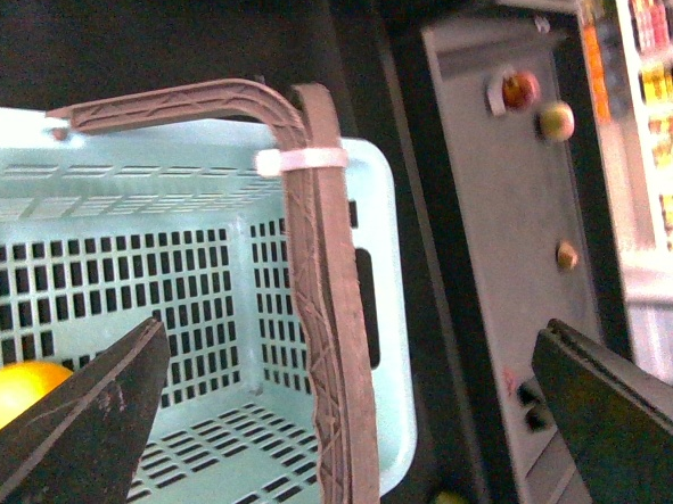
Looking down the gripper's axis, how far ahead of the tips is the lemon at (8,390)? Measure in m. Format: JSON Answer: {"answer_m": 0.152}
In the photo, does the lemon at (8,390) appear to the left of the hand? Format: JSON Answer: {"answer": true}
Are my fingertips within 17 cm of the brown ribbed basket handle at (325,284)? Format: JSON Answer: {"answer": true}
